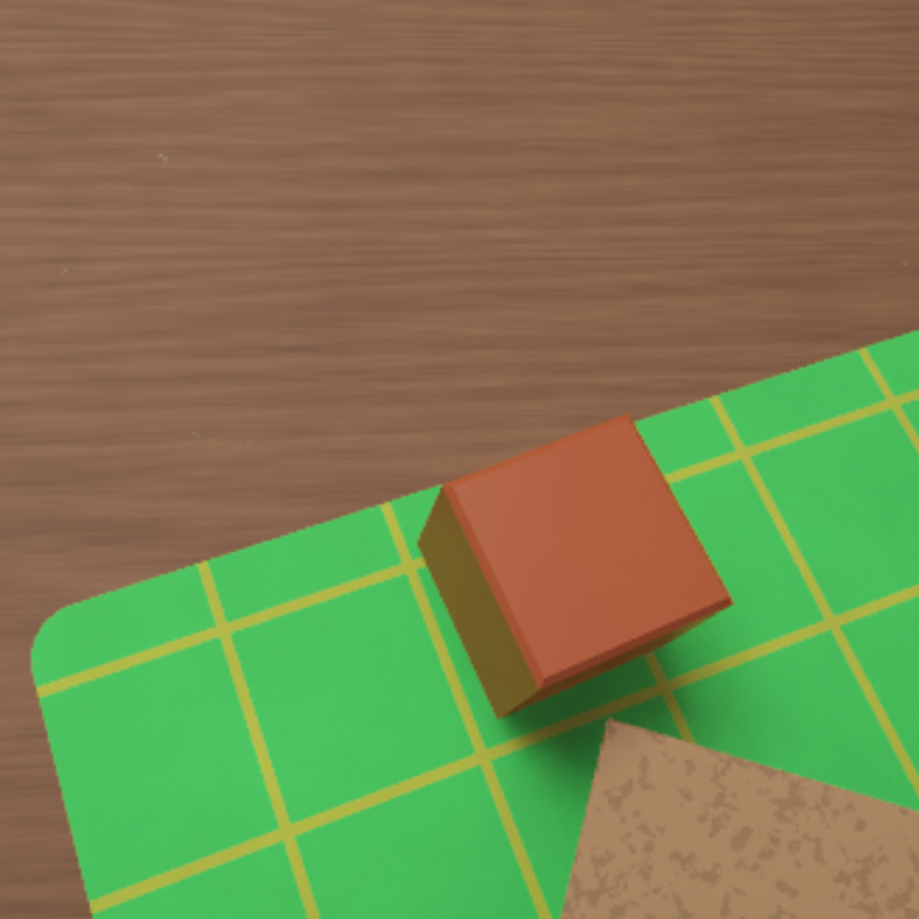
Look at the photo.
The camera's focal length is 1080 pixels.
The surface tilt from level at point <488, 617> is 89°.
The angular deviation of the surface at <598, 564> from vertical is 90°.
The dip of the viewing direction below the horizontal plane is 67°.
